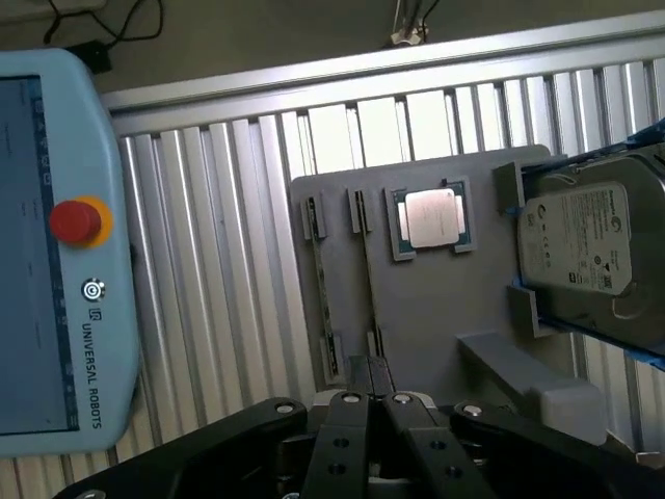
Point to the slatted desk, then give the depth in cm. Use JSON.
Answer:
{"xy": [208, 271], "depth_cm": 33.4}

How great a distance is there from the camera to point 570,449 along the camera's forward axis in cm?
8.5

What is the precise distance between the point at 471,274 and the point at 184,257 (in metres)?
0.23

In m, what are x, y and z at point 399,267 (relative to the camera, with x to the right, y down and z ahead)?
(0.054, 0.011, 0.325)

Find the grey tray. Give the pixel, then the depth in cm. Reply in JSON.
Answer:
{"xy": [435, 322], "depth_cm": 32.7}

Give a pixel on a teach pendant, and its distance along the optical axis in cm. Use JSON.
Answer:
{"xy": [51, 261], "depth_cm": 29.7}

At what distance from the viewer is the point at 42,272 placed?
11.75 inches

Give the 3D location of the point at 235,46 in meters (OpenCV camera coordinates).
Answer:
(-0.271, -0.586, 1.143)

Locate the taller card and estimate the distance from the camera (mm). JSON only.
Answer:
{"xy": [319, 280], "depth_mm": 319}

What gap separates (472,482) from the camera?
71mm

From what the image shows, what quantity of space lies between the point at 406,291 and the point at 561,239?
116 millimetres

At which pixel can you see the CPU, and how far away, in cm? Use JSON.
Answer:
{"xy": [431, 218], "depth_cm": 30.9}

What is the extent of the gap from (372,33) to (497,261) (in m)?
1.02

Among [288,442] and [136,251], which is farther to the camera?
[136,251]

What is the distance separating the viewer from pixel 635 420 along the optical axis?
1.106 ft

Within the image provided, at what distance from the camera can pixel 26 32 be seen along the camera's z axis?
1150mm

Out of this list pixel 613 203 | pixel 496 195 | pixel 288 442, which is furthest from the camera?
pixel 496 195

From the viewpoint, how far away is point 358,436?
0.09 m

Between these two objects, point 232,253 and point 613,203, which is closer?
point 613,203

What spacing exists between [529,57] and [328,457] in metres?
0.35

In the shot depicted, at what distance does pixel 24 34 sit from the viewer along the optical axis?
3.775 ft

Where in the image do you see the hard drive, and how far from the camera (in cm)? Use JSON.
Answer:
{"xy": [587, 243], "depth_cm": 23.4}

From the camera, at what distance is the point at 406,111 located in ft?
1.08
